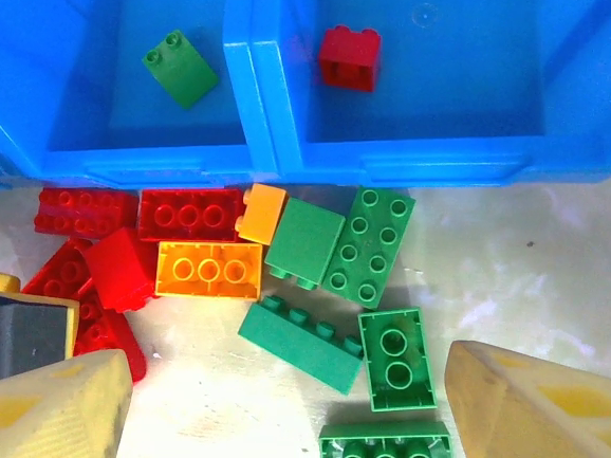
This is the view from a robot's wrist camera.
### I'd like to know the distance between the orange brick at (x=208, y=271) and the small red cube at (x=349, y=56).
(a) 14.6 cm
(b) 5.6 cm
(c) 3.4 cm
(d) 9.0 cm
(a)

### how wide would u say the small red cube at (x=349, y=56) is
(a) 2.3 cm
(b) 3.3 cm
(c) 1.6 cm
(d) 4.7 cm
(b)

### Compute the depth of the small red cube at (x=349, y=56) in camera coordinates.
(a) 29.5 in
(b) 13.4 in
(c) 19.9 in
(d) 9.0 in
(d)

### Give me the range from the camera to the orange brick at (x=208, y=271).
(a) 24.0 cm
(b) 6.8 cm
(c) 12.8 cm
(a)

